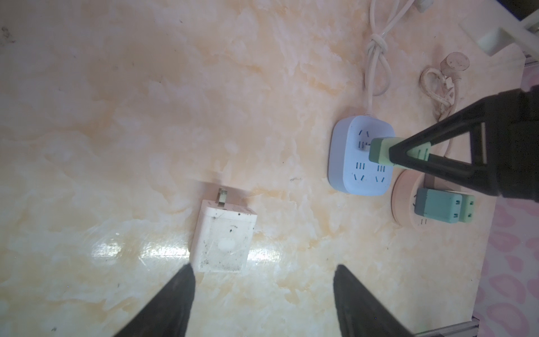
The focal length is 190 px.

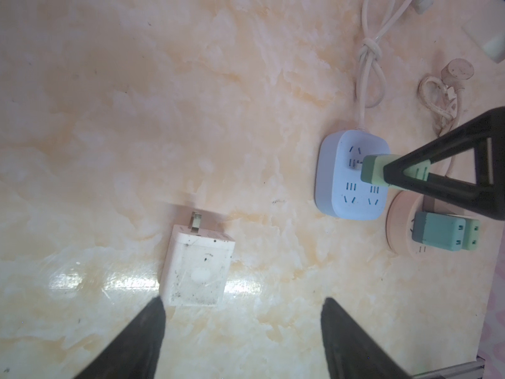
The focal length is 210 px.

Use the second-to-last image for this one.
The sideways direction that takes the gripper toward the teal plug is right.
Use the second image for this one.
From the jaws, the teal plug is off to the right as seen in the photo.
